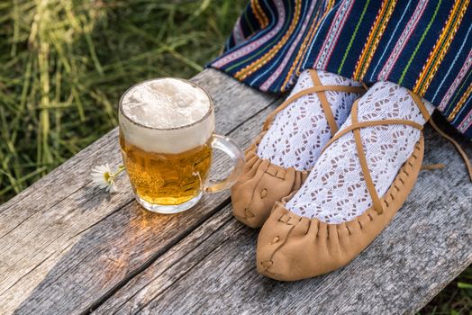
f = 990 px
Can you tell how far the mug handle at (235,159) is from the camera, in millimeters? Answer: 974 mm.
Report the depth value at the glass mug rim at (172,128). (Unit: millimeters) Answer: 899 mm.
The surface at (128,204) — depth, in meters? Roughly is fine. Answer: 1.03 m.
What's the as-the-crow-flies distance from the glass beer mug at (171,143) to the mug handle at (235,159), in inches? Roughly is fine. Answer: 4 in.
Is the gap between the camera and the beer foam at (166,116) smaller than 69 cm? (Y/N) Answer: N.
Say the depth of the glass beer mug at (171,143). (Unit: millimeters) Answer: 908 mm.
